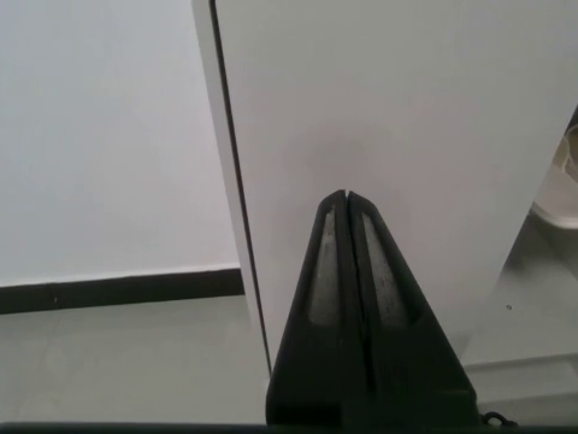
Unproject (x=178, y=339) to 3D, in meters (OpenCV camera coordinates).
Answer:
(-0.229, 0.256, 0.841)

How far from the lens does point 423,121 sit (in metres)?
0.310

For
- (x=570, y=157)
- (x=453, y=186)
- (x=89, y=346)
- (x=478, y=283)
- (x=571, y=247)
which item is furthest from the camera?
(x=89, y=346)

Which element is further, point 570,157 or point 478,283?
point 570,157

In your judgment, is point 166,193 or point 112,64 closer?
point 112,64

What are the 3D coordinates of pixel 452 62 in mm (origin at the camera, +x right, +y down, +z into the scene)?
(119, -113, 281)

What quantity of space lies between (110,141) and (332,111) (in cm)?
49.3

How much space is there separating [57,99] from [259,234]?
45.0 centimetres

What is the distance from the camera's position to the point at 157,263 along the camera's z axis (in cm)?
84.9

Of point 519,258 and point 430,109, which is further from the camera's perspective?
point 519,258

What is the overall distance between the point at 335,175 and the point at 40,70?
1.650ft

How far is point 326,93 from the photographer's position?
0.291m

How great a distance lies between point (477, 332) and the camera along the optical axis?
633 millimetres

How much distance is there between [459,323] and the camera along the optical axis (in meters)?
0.506

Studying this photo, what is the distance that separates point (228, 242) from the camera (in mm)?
815

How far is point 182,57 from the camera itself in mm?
585

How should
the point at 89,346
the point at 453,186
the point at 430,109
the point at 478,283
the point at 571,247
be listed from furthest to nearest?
the point at 89,346, the point at 571,247, the point at 478,283, the point at 453,186, the point at 430,109

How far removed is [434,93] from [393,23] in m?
0.064

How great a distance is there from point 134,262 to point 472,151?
0.717 metres

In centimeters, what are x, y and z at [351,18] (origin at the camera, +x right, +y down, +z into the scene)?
(4.1, -13.0, 25.9)

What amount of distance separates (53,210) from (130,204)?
0.140 m

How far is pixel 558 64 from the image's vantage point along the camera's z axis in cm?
28.6

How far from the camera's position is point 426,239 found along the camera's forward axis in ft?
1.307
